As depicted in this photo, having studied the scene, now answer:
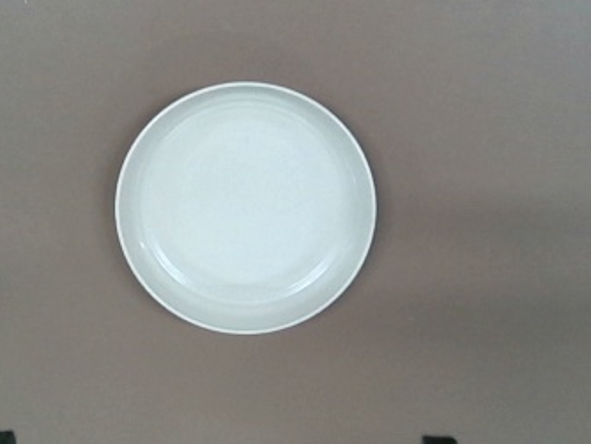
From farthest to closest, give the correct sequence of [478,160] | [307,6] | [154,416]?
[154,416], [478,160], [307,6]

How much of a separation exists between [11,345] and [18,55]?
237 millimetres

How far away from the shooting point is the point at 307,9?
0.509 m

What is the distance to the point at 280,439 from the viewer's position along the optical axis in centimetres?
60.0

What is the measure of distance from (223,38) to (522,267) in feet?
1.002

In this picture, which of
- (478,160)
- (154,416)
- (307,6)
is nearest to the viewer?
(307,6)

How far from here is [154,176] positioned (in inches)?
20.70

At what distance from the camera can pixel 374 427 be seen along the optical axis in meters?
0.603

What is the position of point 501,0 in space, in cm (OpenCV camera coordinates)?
(15.5, -16.7, 51.7)

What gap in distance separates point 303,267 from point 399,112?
0.475 ft

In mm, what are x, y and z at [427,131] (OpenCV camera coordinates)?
(103, -71, 539)

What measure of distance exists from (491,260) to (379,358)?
0.123 metres

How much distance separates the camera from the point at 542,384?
0.602 metres

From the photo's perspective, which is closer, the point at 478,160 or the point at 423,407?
the point at 478,160

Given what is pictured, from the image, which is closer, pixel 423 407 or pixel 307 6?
pixel 307 6

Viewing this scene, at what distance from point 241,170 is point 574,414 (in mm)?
363

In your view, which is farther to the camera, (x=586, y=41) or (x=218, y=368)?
(x=218, y=368)

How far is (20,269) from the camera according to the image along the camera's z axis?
54.5 cm

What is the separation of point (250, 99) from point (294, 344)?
207 millimetres

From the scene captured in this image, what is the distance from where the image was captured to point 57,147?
0.522 meters

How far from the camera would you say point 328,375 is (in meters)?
0.587

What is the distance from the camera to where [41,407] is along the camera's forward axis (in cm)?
57.8

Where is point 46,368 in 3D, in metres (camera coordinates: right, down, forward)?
(-0.209, 0.123, 0.569)
